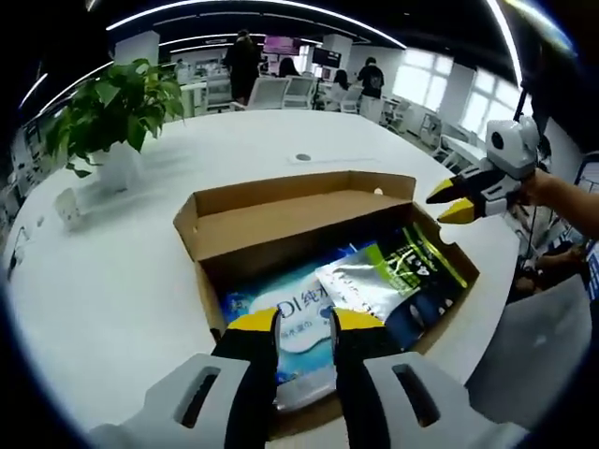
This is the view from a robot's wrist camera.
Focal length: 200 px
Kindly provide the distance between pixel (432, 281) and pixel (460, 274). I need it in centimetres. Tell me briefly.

Between pixel (432, 281) and pixel (460, 274), the distance is 5.4cm.

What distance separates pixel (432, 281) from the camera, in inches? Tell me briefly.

Pixel (432, 281) has a depth from the camera of 7.3in.

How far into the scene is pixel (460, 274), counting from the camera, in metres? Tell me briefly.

The camera is separated from pixel (460, 274) by 0.192m.

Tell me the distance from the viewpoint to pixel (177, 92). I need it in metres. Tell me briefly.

Relative to the camera, pixel (177, 92) sits at a depth of 0.326m.

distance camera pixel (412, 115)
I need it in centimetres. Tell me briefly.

The range from the camera to pixel (412, 115) is 405.0cm.

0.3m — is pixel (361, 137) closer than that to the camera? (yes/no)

no

